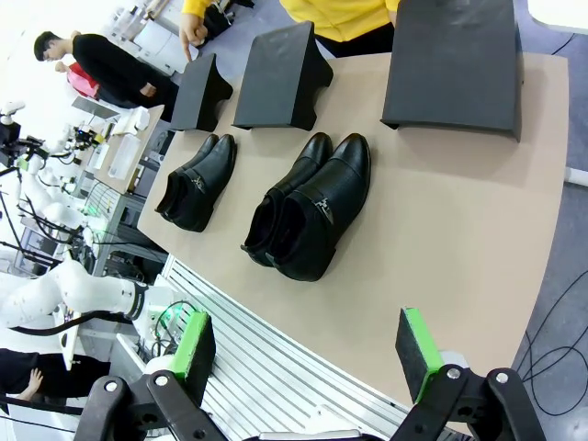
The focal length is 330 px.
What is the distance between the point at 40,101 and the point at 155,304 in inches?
165.18

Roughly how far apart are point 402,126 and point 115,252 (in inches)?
106.55

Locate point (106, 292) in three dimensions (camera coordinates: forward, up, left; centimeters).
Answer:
(87.8, -19.8, 56.9)

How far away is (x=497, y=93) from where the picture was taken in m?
0.371

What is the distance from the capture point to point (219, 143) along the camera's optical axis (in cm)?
84.3

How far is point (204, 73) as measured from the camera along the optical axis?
931 mm

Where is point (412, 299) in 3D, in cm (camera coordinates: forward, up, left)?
(44.5, -10.4, -16.7)

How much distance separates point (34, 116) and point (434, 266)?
4886 millimetres

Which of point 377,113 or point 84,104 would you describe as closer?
point 377,113

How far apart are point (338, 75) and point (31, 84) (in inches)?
181.15

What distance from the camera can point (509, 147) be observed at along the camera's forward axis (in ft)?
1.343

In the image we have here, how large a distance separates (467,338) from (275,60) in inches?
26.32

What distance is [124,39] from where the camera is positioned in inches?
144.58

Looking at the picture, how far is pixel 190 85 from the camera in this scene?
3.242 ft

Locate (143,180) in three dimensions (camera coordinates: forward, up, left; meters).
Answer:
(2.979, 0.446, 1.467)

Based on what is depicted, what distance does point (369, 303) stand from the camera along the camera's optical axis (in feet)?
1.593

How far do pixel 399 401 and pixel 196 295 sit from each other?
764 millimetres

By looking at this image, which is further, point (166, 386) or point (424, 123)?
point (424, 123)

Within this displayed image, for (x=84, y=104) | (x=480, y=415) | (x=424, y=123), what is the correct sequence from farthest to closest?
(x=84, y=104) → (x=424, y=123) → (x=480, y=415)

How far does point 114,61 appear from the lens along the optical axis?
5.924 feet

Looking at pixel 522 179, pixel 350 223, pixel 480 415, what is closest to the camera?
pixel 480 415

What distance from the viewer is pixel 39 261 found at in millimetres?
2161
